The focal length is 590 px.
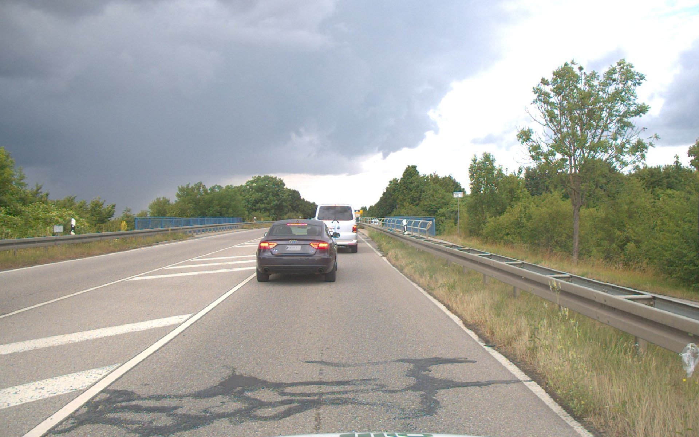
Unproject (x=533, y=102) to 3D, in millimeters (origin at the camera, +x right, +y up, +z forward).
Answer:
(5920, 3559, 19551)

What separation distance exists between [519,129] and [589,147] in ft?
8.80

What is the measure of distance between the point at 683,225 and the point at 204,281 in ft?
34.3

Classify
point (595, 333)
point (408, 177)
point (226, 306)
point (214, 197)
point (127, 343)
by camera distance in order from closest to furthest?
point (595, 333) → point (127, 343) → point (226, 306) → point (214, 197) → point (408, 177)

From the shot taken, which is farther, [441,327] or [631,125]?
[631,125]

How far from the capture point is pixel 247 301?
1042 centimetres

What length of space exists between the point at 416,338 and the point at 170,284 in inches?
294

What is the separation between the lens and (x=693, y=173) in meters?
14.4

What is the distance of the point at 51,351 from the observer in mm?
6671

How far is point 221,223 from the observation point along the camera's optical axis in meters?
56.4

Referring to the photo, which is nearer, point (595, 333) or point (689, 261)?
point (595, 333)

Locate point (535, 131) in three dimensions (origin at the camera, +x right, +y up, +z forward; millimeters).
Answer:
(6347, 2806, 20730)

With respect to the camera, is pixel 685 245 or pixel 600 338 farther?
pixel 685 245

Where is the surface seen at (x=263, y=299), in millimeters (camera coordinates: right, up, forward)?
(-1673, -1476, 10707)

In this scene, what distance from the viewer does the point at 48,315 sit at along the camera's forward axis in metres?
9.01

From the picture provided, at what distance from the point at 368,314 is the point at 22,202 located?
23644mm

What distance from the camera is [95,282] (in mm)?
13466

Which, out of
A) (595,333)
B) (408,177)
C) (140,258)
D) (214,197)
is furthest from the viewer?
(408,177)

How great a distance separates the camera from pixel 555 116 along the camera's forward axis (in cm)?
1810

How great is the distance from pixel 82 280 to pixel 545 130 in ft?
46.8

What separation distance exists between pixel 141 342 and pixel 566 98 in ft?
53.9

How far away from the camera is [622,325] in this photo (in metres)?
5.49

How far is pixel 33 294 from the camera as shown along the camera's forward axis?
448 inches
